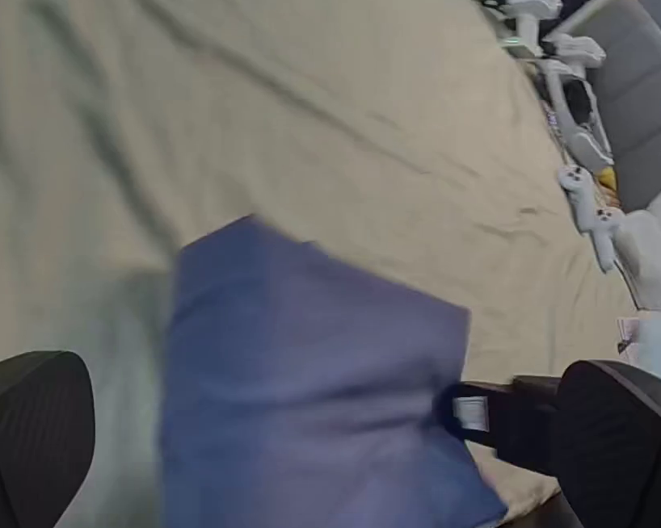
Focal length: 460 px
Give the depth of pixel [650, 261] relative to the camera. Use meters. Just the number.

0.82

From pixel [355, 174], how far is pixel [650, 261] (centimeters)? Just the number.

80

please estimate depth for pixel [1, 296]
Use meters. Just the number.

0.17

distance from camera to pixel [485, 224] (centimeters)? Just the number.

48

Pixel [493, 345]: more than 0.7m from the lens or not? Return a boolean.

false

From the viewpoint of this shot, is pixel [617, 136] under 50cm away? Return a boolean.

false

